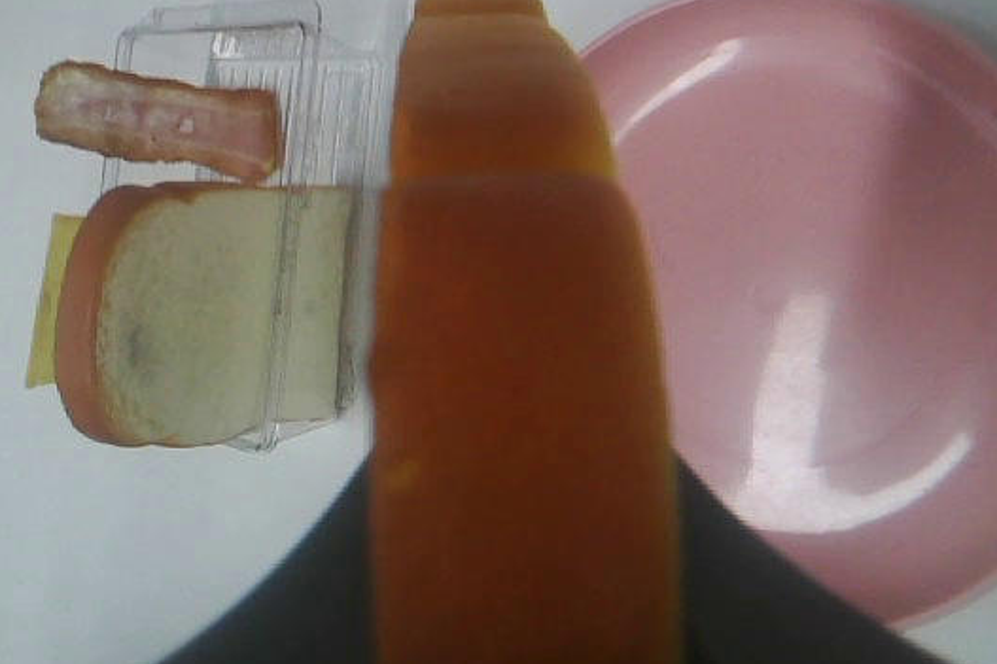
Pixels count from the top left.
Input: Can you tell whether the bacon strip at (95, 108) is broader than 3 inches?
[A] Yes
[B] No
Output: [B]
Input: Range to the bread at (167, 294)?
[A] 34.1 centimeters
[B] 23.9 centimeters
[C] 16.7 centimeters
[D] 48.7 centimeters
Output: [A]
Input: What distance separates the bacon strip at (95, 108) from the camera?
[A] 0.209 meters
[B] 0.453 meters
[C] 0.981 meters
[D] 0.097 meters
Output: [B]
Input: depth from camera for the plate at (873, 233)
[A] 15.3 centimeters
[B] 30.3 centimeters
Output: [B]
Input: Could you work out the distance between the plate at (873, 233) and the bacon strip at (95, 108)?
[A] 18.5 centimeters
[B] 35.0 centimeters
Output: [B]
